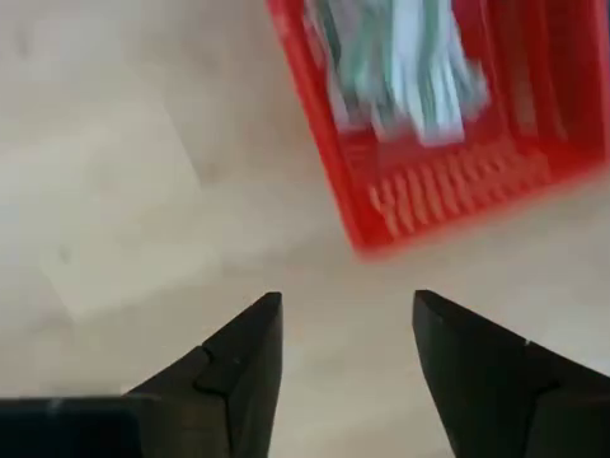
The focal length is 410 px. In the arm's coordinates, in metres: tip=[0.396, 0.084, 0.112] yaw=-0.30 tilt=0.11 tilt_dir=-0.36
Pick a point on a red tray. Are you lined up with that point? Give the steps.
Red tray: at (455, 191)
Spot straight below the gripper: (303, 193)
Offset right in the picture ~ 0.067 m
Offset up in the picture ~ 0.008 m
Picture right, in the arm's axes = (cos(yaw), sin(yaw)) = (cos(-0.30), sin(-0.30)) = (0.955, -0.296)
Picture up, in the arm's axes = (-sin(yaw), cos(yaw)) = (0.296, 0.955)
Move = offset right * picture right + offset up * picture up = 0.067 * (0.955, -0.296) + 0.008 * (0.296, 0.955) = (0.066, -0.012) m
Goal = tip + move = (0.396, 0.084) + (0.066, -0.012) = (0.462, 0.072) m
Length of the move = sqrt(0.066**2 + (-0.012)**2) = 0.067 m
Lined up (within 0.02 m)? 0.067 >= 0.02, so no
